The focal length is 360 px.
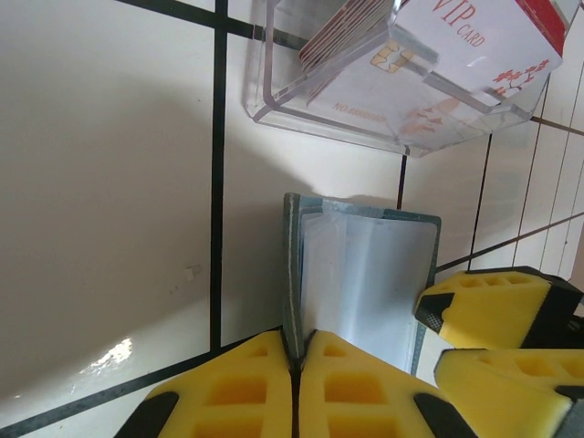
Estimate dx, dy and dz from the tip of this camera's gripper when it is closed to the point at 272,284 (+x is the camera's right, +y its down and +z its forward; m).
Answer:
(-0.008, -0.012, 0.036)

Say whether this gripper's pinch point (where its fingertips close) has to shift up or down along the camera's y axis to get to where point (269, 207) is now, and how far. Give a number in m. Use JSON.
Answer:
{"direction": "up", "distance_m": 0.039}

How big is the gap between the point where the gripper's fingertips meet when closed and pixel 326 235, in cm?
3.3

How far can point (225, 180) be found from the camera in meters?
0.11

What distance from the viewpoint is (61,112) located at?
0.08 metres

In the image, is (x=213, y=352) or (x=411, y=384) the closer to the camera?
(x=411, y=384)

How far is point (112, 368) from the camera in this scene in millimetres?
96

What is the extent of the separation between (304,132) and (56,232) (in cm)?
8.0

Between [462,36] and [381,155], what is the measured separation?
63 mm

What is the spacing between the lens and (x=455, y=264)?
23.5cm

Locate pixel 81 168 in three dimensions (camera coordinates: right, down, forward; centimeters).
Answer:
(-4.8, -1.2, 8.2)

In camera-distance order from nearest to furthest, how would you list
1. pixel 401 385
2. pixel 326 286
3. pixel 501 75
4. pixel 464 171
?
pixel 401 385, pixel 326 286, pixel 501 75, pixel 464 171

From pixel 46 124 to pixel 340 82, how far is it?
0.07 m

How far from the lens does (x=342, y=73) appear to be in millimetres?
96

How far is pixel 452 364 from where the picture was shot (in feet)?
0.44

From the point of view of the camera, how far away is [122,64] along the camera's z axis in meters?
0.08

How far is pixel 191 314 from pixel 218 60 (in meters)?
0.07

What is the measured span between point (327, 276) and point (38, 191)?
7.4cm

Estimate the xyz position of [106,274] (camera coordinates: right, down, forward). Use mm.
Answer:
(-46, 13, 91)

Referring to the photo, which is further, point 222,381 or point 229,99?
point 229,99

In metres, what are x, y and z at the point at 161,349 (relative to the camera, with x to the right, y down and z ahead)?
(-0.038, 0.037, 0.105)

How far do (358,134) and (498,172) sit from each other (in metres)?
0.17

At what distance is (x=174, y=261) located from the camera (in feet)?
0.34

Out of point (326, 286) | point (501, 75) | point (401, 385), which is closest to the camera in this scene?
point (401, 385)

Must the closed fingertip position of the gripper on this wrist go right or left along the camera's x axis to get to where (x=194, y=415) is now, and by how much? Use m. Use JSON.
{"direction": "left", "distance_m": 0.017}

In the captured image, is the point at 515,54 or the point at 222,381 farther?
the point at 515,54

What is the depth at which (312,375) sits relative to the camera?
6.8 cm
